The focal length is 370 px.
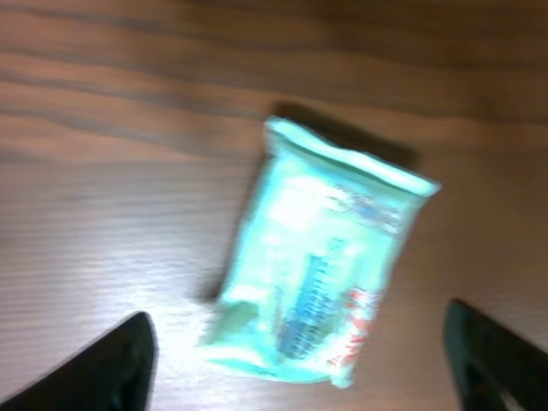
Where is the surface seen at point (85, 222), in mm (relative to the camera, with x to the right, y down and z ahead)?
(-91, 8, 182)

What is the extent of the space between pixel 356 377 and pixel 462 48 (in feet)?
0.679

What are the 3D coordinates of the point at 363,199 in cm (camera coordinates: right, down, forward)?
(4.3, -0.3, 17.5)

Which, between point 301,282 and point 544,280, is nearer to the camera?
point 301,282

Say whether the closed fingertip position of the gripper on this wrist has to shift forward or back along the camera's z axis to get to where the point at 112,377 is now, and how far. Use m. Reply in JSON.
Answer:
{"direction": "back", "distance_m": 0.019}

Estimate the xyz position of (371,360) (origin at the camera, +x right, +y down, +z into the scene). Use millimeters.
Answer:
(63, 100, 236)

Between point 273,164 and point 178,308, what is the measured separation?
95mm

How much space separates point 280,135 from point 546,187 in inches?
7.09

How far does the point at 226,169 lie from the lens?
0.189 metres

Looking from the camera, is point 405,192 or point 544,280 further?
point 544,280

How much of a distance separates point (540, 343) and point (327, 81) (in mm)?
248

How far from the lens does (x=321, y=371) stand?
0.189 metres

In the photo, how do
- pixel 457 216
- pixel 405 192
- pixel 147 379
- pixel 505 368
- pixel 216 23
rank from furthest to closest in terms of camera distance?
pixel 457 216, pixel 405 192, pixel 216 23, pixel 147 379, pixel 505 368

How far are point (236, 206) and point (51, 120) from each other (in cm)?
9.2

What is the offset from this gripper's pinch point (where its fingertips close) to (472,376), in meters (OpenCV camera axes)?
(0.041, 0.004, -0.014)

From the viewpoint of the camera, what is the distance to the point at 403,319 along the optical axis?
232 mm

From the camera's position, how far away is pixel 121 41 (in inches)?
6.51

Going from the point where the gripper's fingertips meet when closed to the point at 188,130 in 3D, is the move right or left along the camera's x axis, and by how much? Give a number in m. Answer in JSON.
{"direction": "left", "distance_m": 0.045}

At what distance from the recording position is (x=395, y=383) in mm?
245

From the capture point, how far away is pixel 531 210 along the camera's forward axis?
9.07 inches

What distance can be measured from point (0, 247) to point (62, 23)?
106 millimetres

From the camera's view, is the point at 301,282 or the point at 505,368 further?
the point at 301,282

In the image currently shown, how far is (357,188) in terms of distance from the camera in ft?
0.575

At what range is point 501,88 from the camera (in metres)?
0.205

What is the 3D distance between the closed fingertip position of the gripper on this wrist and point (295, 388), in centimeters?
15.8

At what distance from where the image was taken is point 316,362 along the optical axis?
18.7cm

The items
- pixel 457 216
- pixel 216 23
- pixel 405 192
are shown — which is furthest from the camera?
pixel 457 216
